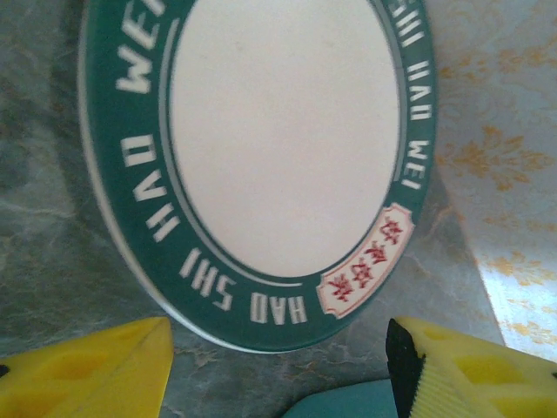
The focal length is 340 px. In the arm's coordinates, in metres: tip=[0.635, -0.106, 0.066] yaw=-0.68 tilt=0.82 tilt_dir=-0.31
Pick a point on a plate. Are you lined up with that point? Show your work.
Plate: pixel (258, 132)
Where the gripper would land, going straight down: (220, 304)
Offset right in the image ≈ 0.027 m
Offset up in the image ≈ 0.056 m
Image right, in the arm's axes = (cos(yaw), sin(yaw)) = (cos(-0.68), sin(-0.68)) = (0.778, -0.629)
Image up, in the arm's axes = (-sin(yaw), cos(yaw)) = (0.629, 0.778)
Move = offset right · image right + offset up · image up = 0.027 · (0.778, -0.629) + 0.056 · (0.629, 0.778) = (0.056, 0.027) m
Goal = tip + move = (0.635, -0.106) + (0.056, 0.027) = (0.691, -0.079) m
Distance to move = √(0.056² + 0.027²) = 0.062 m
Lined up (within 0.02 m)? 0.062 ≥ 0.02, so no
